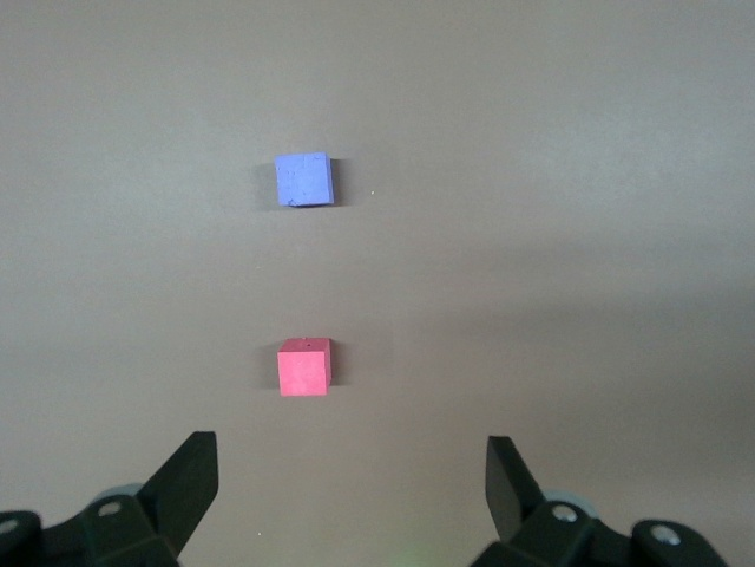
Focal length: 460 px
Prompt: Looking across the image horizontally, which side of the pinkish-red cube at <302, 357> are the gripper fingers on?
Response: right

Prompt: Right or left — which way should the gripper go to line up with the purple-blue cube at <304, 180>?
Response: left

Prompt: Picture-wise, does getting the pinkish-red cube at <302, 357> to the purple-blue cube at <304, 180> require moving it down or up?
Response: up

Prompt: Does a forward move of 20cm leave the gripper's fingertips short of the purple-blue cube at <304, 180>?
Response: yep

